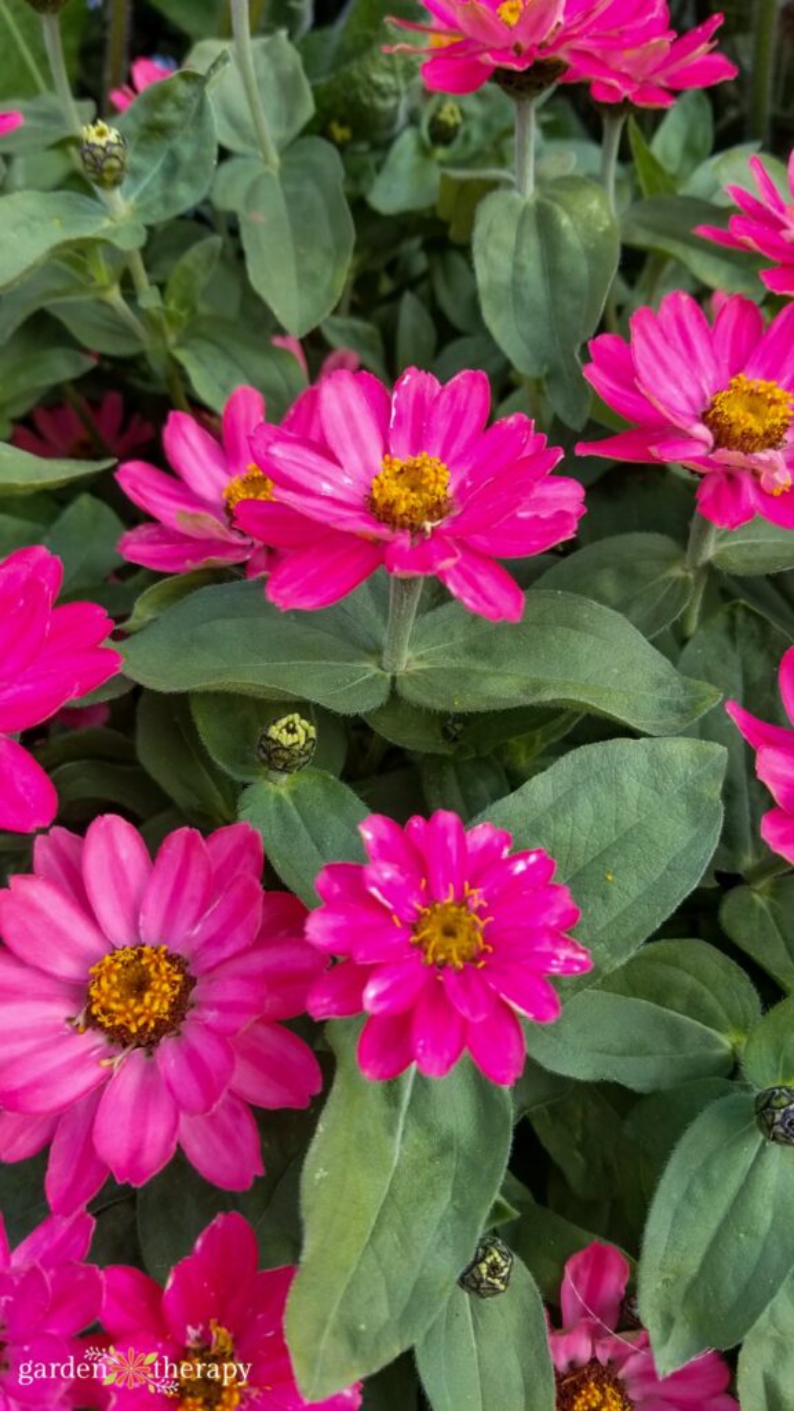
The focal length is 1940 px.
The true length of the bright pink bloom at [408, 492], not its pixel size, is 2 inches.
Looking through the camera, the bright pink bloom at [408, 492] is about 12 inches away.
